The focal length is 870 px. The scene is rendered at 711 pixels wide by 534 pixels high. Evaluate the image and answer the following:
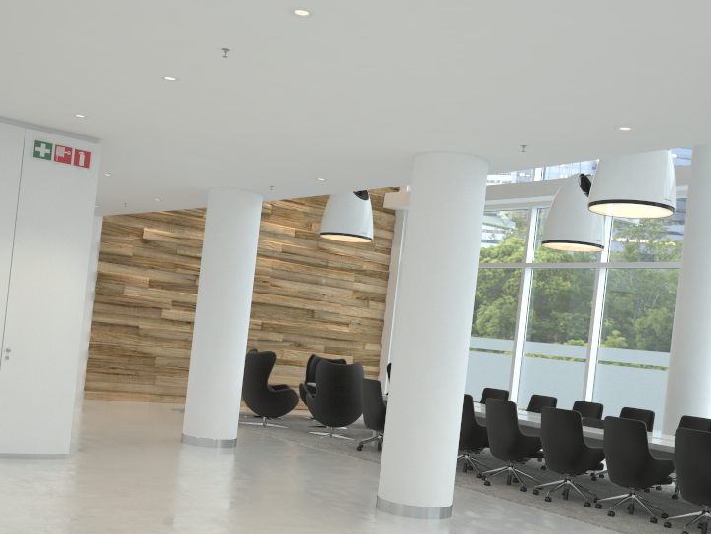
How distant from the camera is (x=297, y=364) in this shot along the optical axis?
16917 millimetres

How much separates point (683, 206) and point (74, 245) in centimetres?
948

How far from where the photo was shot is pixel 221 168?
368 inches

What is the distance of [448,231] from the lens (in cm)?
738

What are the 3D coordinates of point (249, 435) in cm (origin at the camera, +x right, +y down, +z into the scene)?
(-146, 232, 1184)

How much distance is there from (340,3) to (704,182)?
937 cm

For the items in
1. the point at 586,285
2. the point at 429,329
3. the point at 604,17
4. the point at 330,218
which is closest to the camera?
the point at 604,17

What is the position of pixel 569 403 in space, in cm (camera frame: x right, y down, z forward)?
(366, 234, 1476)

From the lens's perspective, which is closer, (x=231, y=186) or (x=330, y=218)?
(x=231, y=186)

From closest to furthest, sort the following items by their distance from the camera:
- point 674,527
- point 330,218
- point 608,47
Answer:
point 608,47, point 674,527, point 330,218

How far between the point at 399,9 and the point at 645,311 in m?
10.6

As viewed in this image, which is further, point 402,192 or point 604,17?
point 402,192

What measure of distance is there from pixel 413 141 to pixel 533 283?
9.04m

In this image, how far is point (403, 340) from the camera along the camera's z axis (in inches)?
292

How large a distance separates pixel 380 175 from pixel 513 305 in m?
7.90

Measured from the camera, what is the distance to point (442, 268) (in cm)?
735

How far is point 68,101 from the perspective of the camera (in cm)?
718

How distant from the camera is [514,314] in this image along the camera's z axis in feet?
52.4

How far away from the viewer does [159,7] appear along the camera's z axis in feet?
16.0

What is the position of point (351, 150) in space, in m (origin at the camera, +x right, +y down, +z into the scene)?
(-0.03, -1.02, 7.82)

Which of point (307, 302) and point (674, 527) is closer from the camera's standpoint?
point (674, 527)

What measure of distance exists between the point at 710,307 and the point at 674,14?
8896 millimetres

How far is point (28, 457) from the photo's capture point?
26.4ft
